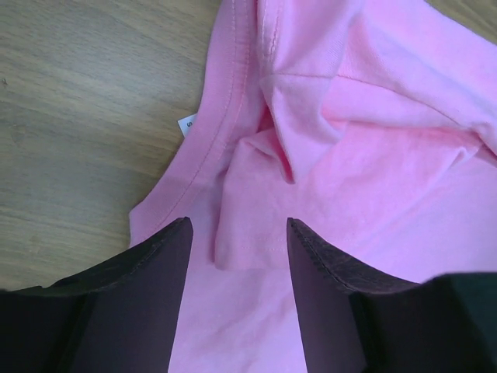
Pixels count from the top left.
Test item: indicate whether the pink t-shirt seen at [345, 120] is located left or right of the gripper.
Answer: Right.
Test item: indicate whether the white tag is located left or right of the gripper.
Answer: Left.
What's the forward offset of the pink t-shirt from the fingertips along the tool axis, in m?
Answer: 0.064 m.
